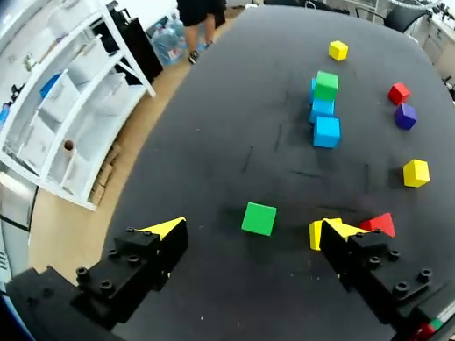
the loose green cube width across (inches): 1.2
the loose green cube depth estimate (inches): 7.0
